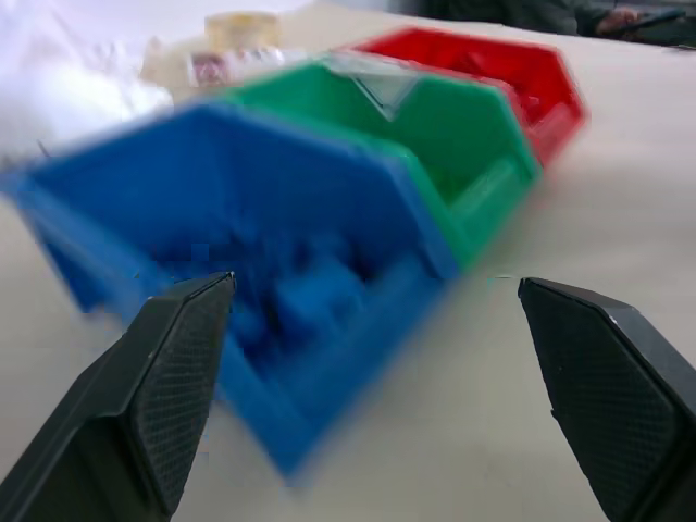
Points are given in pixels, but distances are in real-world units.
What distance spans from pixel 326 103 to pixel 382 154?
160 mm

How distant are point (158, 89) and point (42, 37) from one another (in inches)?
6.34

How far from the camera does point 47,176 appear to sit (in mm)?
194

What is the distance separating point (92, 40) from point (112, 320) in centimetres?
39.5

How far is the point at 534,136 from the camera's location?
0.885 feet

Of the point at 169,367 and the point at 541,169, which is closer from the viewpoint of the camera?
the point at 169,367

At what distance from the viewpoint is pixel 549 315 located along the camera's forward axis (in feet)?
0.297

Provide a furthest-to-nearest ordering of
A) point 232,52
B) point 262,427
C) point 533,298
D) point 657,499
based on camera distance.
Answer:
point 232,52 > point 262,427 > point 533,298 > point 657,499

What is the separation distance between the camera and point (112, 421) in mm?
56

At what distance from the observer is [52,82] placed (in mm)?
415

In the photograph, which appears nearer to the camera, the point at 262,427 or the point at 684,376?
the point at 684,376

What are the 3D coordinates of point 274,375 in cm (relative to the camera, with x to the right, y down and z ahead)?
(-2.3, 3.6, 13.6)

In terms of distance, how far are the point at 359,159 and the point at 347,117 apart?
154mm

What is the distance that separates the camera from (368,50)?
336 millimetres

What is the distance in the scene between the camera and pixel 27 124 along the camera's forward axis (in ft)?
1.304

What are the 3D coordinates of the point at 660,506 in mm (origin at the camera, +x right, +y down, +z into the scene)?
(44, 35, 60)

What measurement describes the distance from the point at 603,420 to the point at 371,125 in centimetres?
27.0

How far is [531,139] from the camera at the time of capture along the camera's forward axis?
0.264 meters

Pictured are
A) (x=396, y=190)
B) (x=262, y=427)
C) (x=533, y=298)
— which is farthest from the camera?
(x=396, y=190)

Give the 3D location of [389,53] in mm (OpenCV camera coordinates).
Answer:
(34, -173, 354)

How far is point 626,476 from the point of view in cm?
6.5

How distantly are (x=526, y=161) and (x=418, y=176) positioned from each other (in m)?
0.110

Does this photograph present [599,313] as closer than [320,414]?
Yes
